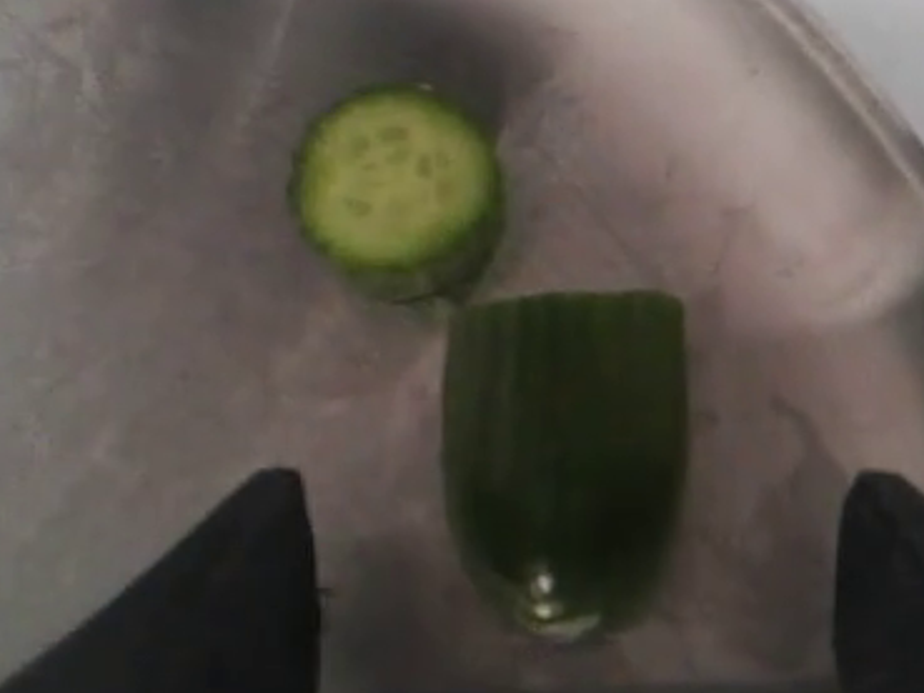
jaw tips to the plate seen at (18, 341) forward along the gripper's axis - 0.03 metres
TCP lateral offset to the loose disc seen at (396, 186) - 0.02 metres to the left
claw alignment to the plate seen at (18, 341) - 0.07 metres to the left, 0.01 metres up
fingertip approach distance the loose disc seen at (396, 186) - 0.03 metres
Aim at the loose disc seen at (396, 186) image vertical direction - Up
